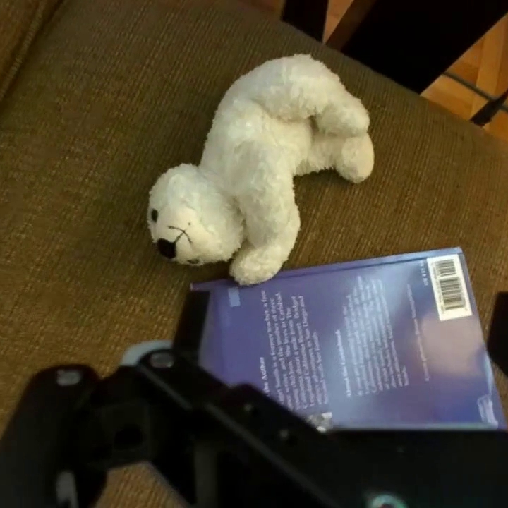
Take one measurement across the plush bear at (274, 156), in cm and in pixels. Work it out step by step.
True size ≈ 17.1 cm
Opposite edges: (175, 261), (343, 84)
Size in pixels = √((343 − 175)² + (261 − 84)²) = 244 px
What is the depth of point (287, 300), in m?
0.38
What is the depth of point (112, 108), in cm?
39.5
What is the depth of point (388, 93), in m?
0.46
